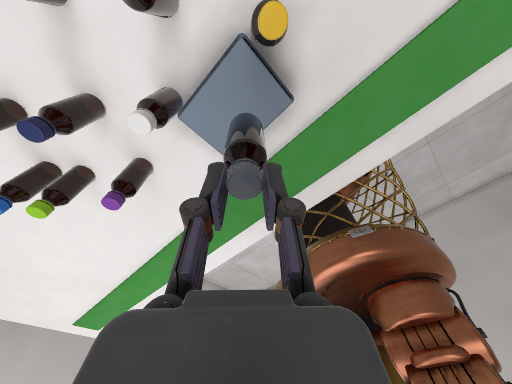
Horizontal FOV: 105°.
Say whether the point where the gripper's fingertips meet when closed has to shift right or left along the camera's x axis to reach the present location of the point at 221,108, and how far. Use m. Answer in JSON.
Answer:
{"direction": "left", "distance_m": 0.033}

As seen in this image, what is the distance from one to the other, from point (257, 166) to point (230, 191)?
0.076 feet

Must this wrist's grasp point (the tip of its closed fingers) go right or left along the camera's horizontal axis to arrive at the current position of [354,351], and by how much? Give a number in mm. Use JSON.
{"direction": "right", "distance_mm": 30}

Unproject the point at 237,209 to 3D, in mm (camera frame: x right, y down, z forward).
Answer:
(-36, 34, 378)

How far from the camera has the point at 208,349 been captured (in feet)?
0.145

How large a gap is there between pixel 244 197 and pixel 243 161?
2.2 centimetres

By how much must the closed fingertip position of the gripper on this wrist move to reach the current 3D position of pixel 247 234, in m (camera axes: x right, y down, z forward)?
(-0.011, 0.096, 0.296)

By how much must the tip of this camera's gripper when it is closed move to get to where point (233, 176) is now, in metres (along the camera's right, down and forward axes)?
(-0.005, -0.006, -0.024)

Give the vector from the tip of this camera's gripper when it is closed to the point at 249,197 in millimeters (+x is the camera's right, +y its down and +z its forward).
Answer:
(4, 6, -14)

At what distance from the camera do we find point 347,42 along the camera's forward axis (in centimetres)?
22.7

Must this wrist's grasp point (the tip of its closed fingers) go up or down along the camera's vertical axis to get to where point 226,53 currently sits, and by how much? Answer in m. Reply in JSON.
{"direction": "up", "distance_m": 0.143}

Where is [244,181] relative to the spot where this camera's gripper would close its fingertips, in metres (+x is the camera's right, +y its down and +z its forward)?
(0.001, -0.003, -0.022)

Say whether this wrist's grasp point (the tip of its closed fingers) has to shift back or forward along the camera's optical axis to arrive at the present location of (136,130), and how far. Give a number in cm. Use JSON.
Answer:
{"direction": "forward", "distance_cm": 5.2}

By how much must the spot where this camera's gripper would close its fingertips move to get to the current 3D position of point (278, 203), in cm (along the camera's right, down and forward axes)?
(2.1, 0.9, -2.2)

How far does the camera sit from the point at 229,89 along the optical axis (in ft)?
0.721

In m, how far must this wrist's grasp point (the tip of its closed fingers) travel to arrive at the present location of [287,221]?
0.050

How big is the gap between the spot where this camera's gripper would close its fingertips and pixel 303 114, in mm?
191

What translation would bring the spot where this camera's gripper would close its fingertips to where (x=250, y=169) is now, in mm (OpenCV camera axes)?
(5, -10, -23)

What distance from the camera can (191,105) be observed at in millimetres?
229

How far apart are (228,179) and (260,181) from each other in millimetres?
19
